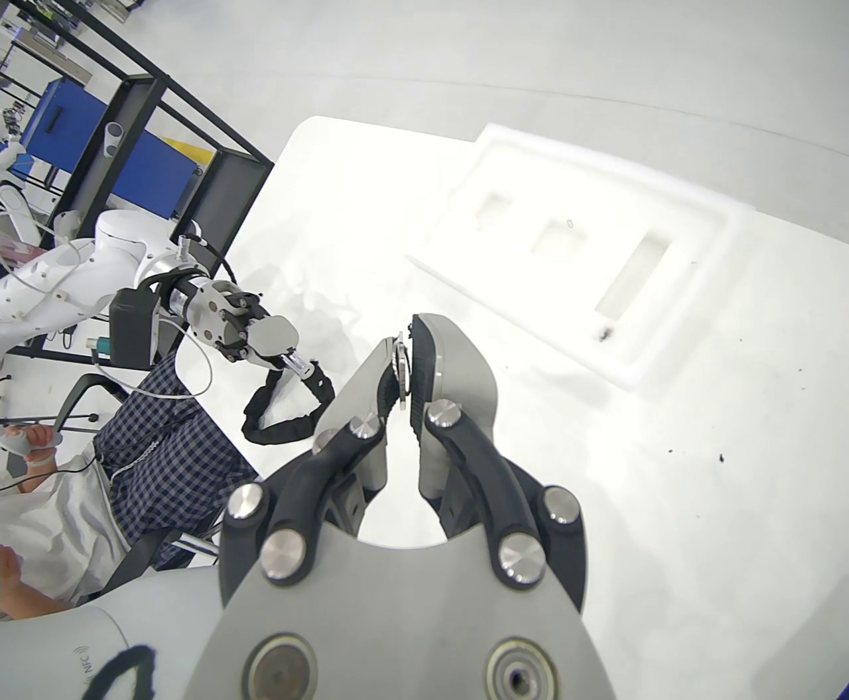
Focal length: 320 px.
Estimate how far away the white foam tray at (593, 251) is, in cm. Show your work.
Real size ≈ 29.0 cm
Edges: (468, 167), (692, 301)
Size in pixels = √((692 - 468)² + (301 - 167)²) = 261 px
Distance from the camera = focal length × real size / size in pixels = 320 × 29.0 / 261 = 35.6 cm
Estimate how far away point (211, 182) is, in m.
1.160
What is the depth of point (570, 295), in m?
0.325
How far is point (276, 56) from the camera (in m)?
1.857
